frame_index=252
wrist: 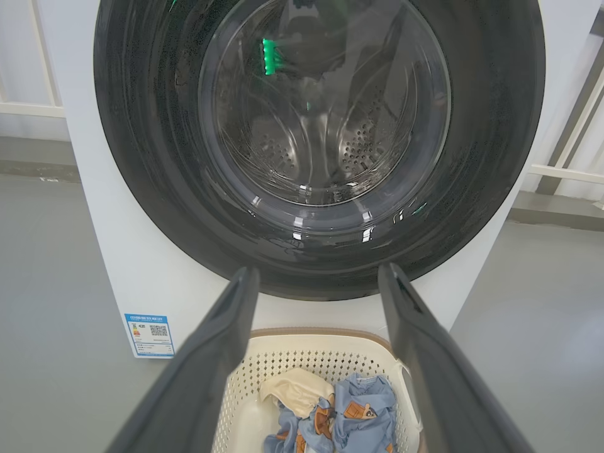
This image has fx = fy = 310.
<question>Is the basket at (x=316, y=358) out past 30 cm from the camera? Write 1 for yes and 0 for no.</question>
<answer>1</answer>
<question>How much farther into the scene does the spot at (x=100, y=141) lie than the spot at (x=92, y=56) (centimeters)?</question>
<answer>Approximately 4.5 cm.</answer>
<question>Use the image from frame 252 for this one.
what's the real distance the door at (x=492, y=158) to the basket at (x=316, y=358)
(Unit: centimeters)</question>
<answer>That's roughly 38.5 cm.</answer>
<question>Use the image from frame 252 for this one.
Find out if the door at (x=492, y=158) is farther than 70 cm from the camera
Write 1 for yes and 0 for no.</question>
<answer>0</answer>
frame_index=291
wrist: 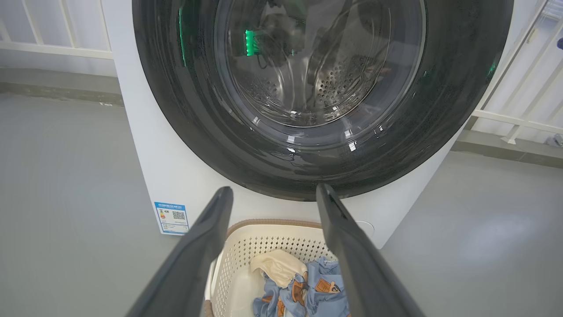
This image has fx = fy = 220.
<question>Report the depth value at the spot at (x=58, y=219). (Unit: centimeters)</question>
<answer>Depth: 48.7 cm.</answer>
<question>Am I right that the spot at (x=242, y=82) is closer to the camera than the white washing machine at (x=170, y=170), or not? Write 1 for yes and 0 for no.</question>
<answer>1</answer>
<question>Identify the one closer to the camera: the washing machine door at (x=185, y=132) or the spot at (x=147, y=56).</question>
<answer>It's the spot at (x=147, y=56).</answer>
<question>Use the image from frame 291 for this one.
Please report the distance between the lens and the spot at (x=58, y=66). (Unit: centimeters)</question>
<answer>About 100.0 cm from the camera.</answer>
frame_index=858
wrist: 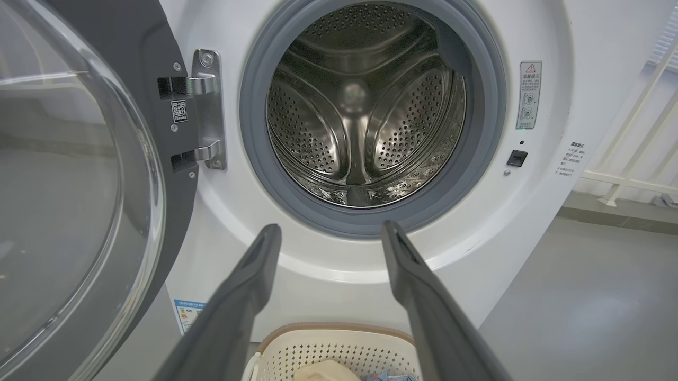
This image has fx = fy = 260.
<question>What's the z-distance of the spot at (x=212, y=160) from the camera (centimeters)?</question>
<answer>Looks like 31.5 cm.</answer>
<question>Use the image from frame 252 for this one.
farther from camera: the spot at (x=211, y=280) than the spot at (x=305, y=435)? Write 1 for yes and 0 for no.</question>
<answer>1</answer>
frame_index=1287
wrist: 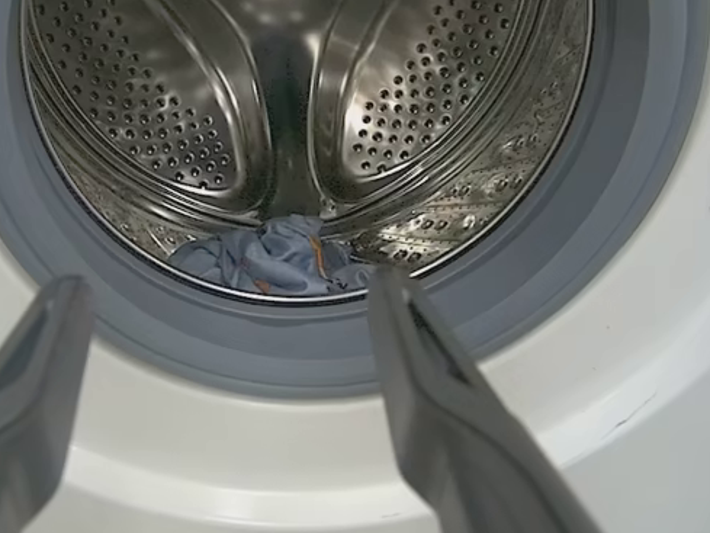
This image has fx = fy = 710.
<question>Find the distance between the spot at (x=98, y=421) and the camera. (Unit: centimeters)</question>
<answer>Somewhere near 36.8 cm.</answer>
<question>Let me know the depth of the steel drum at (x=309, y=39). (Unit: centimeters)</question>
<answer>54.7 cm, roughly.</answer>
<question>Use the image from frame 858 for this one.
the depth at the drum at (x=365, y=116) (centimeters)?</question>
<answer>The depth is 57.9 cm.</answer>
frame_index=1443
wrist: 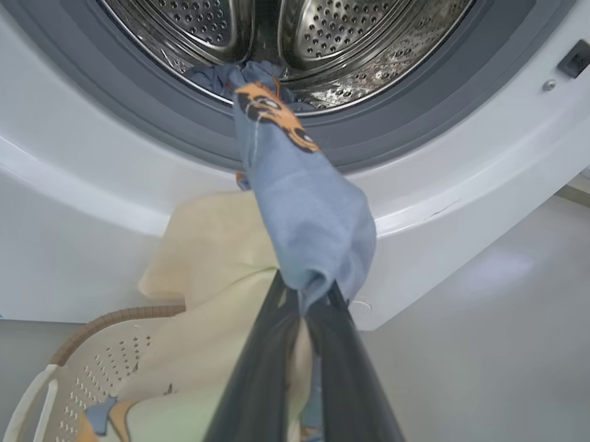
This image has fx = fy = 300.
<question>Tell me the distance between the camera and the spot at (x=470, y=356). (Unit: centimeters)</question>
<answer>It's about 56.9 cm away.</answer>
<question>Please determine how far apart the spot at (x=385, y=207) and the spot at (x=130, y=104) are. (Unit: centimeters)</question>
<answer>Looks like 20.8 cm.</answer>
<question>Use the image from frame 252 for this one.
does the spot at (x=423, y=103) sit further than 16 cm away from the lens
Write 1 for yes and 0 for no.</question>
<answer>1</answer>
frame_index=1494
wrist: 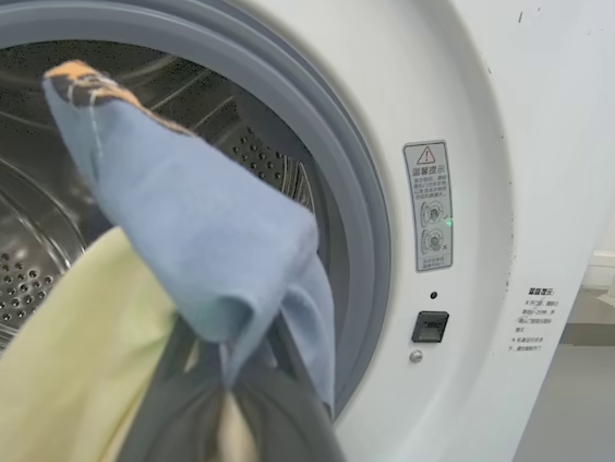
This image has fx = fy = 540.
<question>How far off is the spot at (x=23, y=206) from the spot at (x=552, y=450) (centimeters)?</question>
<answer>Straight line: 92.5 cm.</answer>
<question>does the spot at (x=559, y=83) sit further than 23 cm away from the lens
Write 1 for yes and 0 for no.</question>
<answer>1</answer>
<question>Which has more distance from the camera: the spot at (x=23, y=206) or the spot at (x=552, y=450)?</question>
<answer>Farther: the spot at (x=552, y=450)</answer>
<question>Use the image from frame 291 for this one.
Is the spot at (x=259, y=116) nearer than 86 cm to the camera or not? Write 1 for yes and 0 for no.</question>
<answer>1</answer>
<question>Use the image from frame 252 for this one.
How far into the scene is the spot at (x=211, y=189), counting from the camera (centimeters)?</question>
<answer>The spot at (x=211, y=189) sits about 37.9 cm away.</answer>
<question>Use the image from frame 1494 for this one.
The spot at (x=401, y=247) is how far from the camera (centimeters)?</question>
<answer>I'd estimate 30.8 cm.</answer>
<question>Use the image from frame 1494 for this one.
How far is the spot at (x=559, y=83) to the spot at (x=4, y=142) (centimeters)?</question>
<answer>Estimated: 43.4 cm.</answer>
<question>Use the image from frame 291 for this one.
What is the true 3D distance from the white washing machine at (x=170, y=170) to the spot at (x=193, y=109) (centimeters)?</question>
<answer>approx 15.3 cm</answer>
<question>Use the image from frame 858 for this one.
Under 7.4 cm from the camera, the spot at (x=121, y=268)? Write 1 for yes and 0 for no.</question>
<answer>0</answer>
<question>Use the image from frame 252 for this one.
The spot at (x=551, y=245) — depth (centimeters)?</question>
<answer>I'd estimate 104.8 cm.</answer>
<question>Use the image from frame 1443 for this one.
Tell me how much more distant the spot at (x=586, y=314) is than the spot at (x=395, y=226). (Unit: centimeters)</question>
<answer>The gap is 50.0 cm.</answer>
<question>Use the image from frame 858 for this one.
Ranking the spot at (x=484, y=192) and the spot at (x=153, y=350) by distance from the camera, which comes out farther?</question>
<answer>My answer is the spot at (x=153, y=350).</answer>
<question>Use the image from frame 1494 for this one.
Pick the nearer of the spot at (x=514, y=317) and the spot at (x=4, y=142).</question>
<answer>Looks like the spot at (x=514, y=317).</answer>
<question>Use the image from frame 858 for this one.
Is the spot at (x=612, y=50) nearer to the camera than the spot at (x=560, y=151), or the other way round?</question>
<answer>Closer: the spot at (x=612, y=50)</answer>
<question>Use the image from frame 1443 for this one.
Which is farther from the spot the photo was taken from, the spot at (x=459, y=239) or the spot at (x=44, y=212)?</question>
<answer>The spot at (x=459, y=239).</answer>
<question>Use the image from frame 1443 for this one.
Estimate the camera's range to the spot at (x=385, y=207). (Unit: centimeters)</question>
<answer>Roughly 27.1 cm from the viewpoint.</answer>
